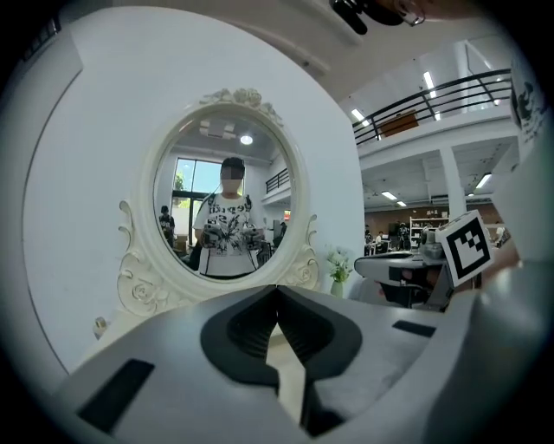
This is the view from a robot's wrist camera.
depth at pixel 299,229 = 46 centimeters
which nearer pixel 299,296 vs pixel 264,171 = pixel 299,296
pixel 234,163 → pixel 299,229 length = 31 centimeters
